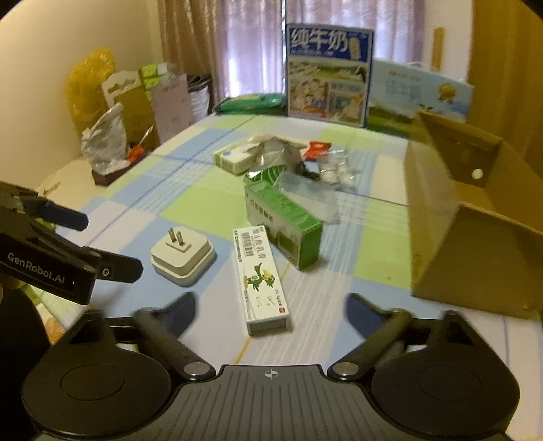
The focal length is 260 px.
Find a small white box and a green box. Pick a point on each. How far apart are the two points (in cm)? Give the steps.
Small white box: at (263, 297), depth ~ 22.9 cm
Green box: at (295, 230), depth ~ 25.8 cm
Offset in the image plane ~ 6.9 cm
Depth offset = 25.8 - 22.9 = 2.9 cm
Total distance = sqrt(offset in the image plane**2 + depth offset**2) = sqrt(6.9**2 + 2.9**2) = 7.5 cm
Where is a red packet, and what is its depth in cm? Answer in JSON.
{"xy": [317, 147], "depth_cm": 47.6}
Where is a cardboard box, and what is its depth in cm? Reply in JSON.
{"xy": [475, 207], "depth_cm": 16.1}
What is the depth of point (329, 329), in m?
0.230
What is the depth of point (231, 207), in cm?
37.9
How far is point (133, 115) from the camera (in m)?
1.078
